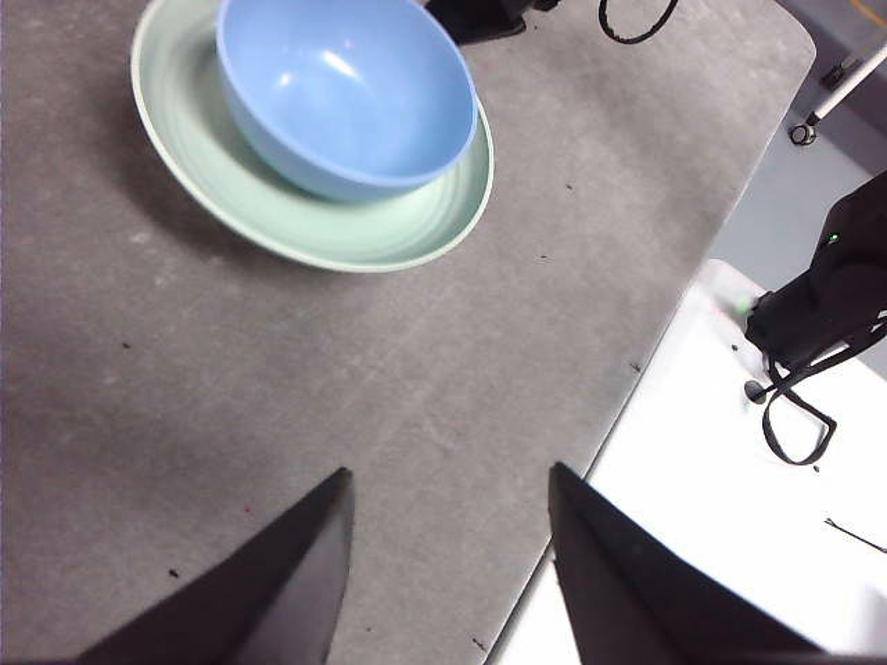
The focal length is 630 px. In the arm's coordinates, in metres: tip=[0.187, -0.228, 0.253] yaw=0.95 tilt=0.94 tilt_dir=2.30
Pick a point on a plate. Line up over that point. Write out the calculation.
Plate: at (404, 222)
Where the gripper would land: (324, 628)
Gap right in the picture ~ 0.025 m
Gap up in the picture ~ 0.248 m
Picture right, in the arm's axes = (cos(yaw), sin(yaw)) = (cos(0.95), sin(0.95)) = (0.582, 0.813)
Picture up, in the arm's axes = (-sin(yaw), cos(yaw)) = (-0.813, 0.582)
Move = gap right * picture right + gap up * picture up = 0.025 * (0.582, 0.813) + 0.248 * (-0.813, 0.582) = (-0.187, 0.165) m
Goal = tip + move = (0.187, -0.228) + (-0.187, 0.165) = (0.000, -0.063) m
Length of the move = sqrt((-0.187)**2 + 0.165**2) = 0.249 m
Already lined up (within 0.02 m)? 0.249 >= 0.02, so no
